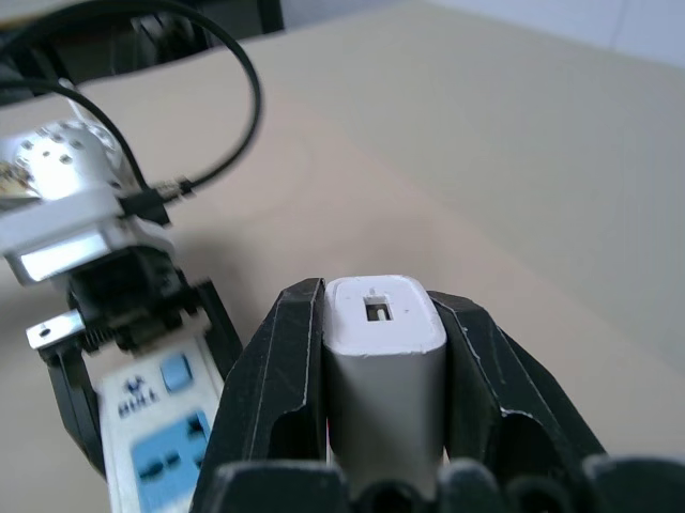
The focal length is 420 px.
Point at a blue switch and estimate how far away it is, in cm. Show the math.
Location: (177, 374)
Edges: (162, 377), (190, 368)
Size in the image = √((190 - 162)² + (377 - 368)²) = 29 px
Real size ≈ 1.4 cm
Depth = focal length × real size / size in the image = 420 × 1.4 / 29 = 20.3 cm
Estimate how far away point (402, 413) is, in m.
0.07
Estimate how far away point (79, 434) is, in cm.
18.5
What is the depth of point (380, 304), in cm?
8.4
